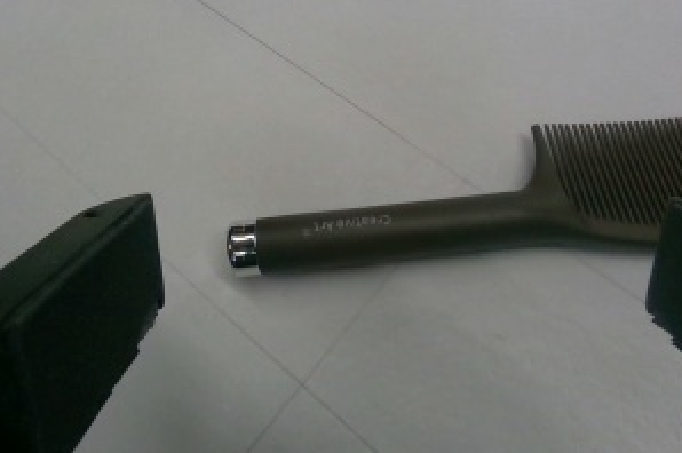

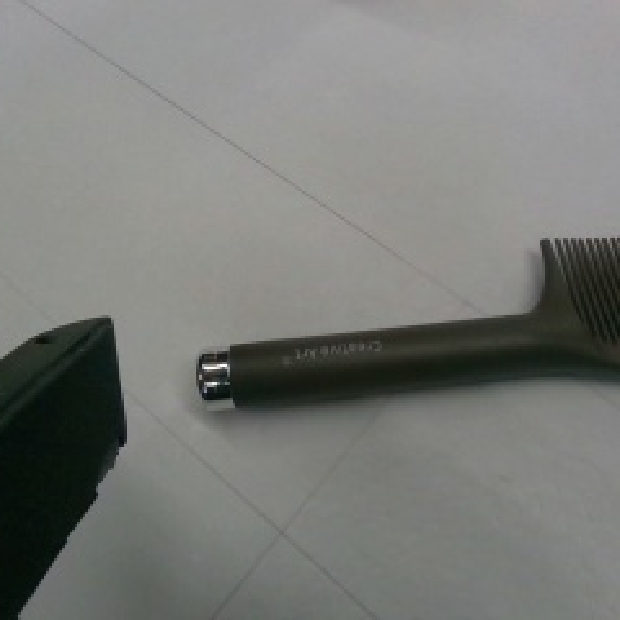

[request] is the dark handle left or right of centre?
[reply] Right.
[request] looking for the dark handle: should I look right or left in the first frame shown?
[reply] Right.
